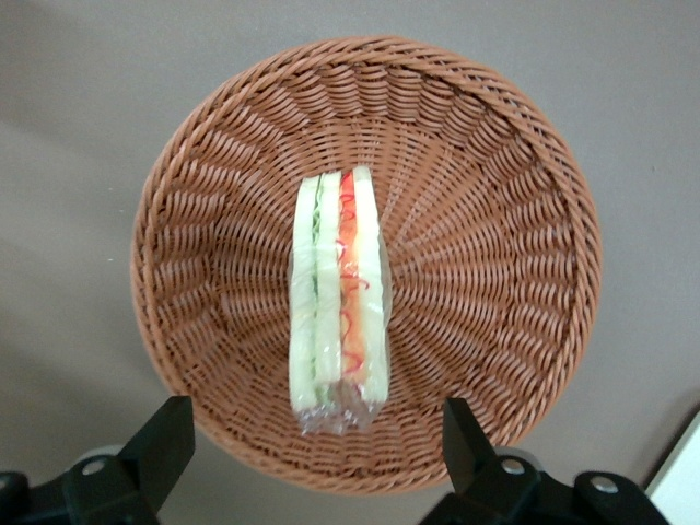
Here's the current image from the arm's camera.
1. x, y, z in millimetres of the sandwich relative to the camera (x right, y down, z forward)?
(-8, 14, 217)
